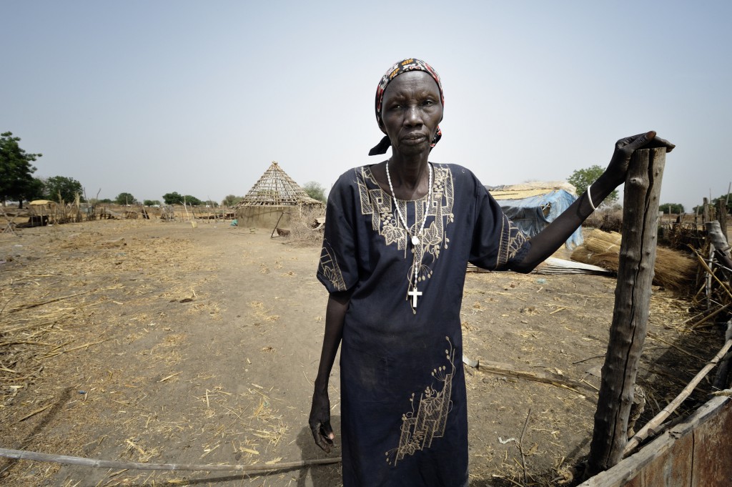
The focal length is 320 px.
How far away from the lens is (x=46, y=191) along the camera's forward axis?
39875 mm

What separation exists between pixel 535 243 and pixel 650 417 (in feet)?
9.61

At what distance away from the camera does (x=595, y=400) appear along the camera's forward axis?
9.95ft

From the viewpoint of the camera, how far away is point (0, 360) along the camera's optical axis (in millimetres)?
3551

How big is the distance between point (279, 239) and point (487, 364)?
41.7 feet

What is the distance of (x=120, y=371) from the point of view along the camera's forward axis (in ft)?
11.6

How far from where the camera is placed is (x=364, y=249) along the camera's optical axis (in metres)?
1.23

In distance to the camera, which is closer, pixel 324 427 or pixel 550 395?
pixel 324 427

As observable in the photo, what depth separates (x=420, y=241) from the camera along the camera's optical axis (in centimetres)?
120

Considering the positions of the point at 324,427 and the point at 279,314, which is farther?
the point at 279,314

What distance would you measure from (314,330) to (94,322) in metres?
3.25

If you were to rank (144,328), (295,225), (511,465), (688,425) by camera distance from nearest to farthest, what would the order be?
(688,425) → (511,465) → (144,328) → (295,225)

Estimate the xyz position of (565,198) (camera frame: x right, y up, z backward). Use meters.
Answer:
(8.45, 1.90, -13.37)

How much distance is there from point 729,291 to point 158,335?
844 centimetres

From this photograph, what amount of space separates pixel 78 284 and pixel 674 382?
379 inches

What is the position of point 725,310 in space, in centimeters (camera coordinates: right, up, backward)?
(539, -101, -475)

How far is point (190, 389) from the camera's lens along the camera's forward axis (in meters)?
3.27

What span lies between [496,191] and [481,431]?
14.6 m

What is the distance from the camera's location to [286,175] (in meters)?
22.2

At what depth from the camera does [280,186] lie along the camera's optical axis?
21.8 m

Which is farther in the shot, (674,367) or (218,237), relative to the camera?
(218,237)

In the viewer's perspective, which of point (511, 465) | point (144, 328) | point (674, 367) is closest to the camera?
point (511, 465)

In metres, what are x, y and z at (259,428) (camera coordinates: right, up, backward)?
(-0.94, -1.61, -2.77)
